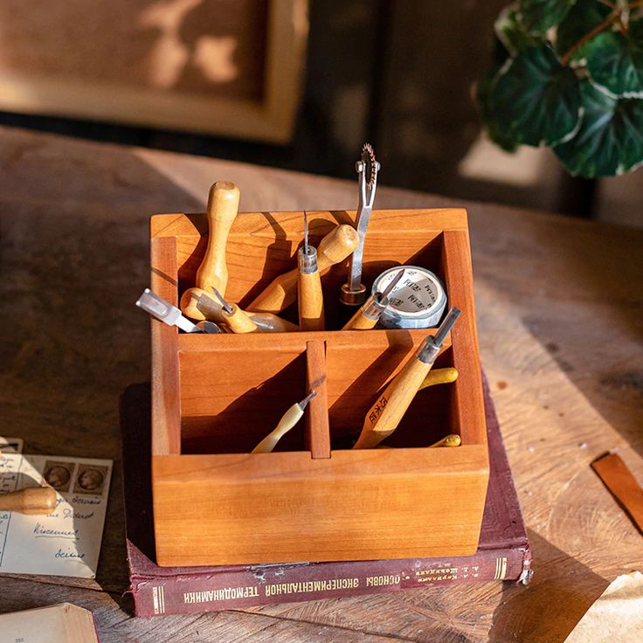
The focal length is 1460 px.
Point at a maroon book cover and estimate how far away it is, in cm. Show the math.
Location: (302, 575)
Edges: (127, 540), (529, 550)
Span in the image = √((529 − 127)² + (550 − 540)²) = 402 px
Actual span ≈ 22.3 cm
Distance = focal length × actual span / span in the image = 1460 × 22.3 / 402 = 81.0 cm
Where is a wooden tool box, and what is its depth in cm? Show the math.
Location: (345, 384)
Edges: (293, 214), (327, 560)
Span in the image = √((327 − 293)² + (560 − 214)²) = 348 px
Actual span ≈ 18.6 cm
Distance = focal length × actual span / span in the image = 1460 × 18.6 / 348 = 78.0 cm
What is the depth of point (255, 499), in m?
0.754
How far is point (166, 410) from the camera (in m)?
0.754
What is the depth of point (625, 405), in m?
0.925
